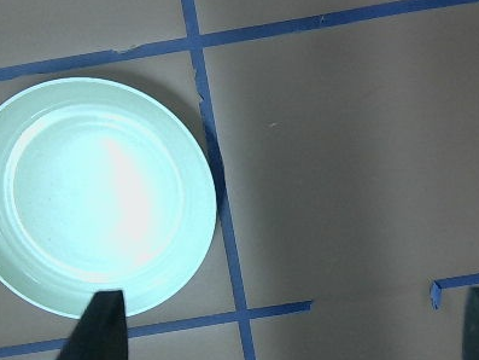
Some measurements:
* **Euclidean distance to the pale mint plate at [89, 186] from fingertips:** 13.0 in
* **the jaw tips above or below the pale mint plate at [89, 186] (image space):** below
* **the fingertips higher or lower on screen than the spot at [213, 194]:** lower
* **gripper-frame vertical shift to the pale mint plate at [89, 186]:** down: 1.5 in
